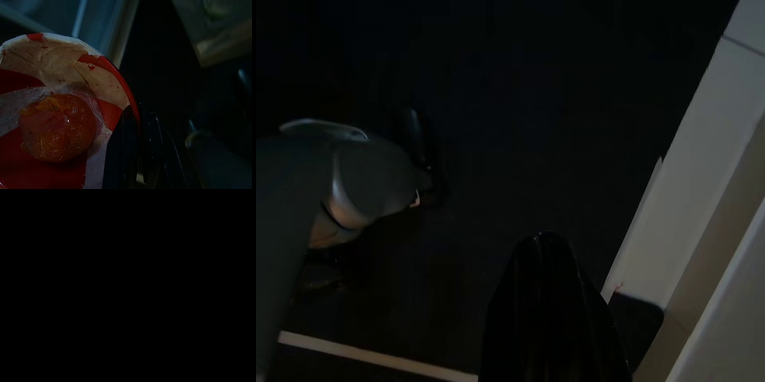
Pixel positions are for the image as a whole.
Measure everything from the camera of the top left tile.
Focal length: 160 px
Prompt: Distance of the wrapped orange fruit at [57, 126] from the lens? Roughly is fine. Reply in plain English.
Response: The camera is 5 inches from the wrapped orange fruit at [57, 126].

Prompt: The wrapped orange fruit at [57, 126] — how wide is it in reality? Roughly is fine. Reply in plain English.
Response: Just about 2 inches.

